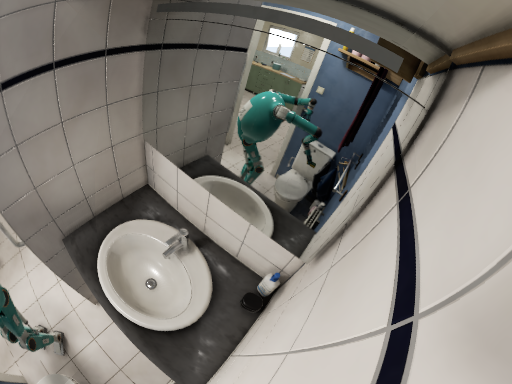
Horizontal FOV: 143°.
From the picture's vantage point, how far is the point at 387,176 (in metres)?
0.359

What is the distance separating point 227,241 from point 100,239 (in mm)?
625

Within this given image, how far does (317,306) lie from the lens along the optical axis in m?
0.291

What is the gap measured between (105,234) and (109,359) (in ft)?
3.447

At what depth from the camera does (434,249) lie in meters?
0.116

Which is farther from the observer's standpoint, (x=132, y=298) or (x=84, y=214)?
(x=84, y=214)

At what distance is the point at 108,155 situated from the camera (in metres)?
0.747

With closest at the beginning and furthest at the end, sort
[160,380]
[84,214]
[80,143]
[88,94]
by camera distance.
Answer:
[88,94] < [80,143] < [84,214] < [160,380]

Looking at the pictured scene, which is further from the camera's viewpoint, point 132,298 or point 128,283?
point 128,283

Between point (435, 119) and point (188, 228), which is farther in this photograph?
point (188, 228)

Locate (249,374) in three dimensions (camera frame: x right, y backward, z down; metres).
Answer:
(-0.013, -0.291, 0.360)

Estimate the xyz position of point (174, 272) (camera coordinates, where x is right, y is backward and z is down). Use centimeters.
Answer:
(-38.1, -85.6, 37.6)

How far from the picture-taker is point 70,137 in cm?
53.0

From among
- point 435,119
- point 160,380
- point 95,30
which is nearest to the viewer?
point 435,119

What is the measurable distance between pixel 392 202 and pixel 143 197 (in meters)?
1.115

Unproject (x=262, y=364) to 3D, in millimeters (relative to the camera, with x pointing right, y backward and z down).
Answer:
(12, -286, 320)

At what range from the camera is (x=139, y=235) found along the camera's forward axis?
842 mm

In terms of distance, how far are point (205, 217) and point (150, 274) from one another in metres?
0.408

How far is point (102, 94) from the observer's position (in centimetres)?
56.3

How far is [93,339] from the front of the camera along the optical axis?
2.926 feet

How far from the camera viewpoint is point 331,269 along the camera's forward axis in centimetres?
36.3

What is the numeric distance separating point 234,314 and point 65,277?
3.331 feet

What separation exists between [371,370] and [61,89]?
3.027 feet
